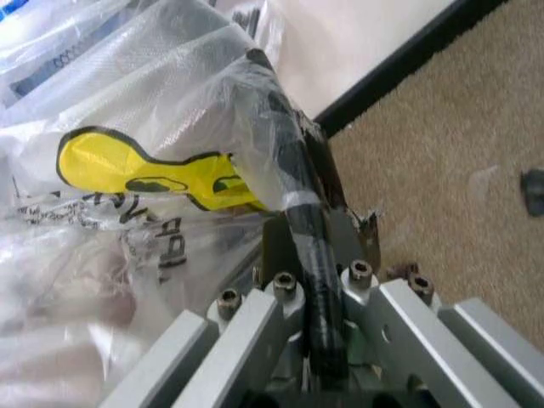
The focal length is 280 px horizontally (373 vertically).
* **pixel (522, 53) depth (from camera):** 363 mm.
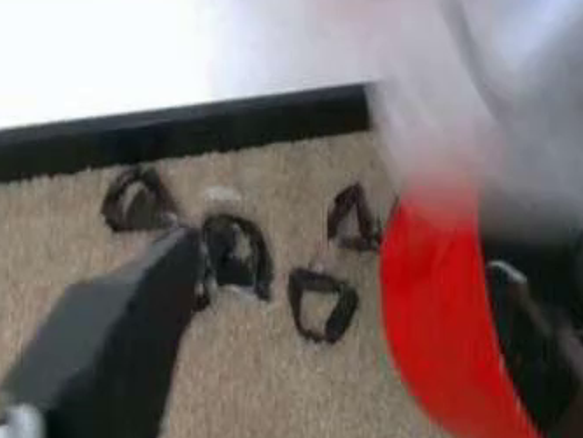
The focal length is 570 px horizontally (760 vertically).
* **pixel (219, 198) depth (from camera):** 562 mm.
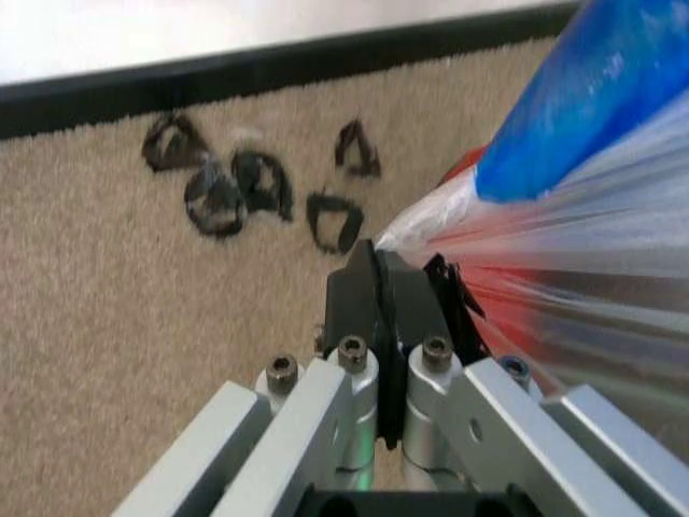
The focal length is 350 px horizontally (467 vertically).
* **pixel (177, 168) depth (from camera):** 377 mm.
